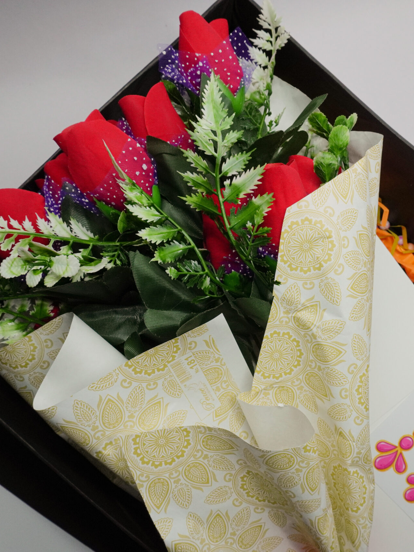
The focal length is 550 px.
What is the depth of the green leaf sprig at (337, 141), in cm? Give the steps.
Edges: (342, 125), (339, 160)
Actual size ≈ 2.5 cm
Size in the image = sqrt((342 - 339)^2 + (160 - 125)^2) = 35 px
Depth = focal length * actual size / size in the image = 550 * 2.5 / 35 = 39.3 cm
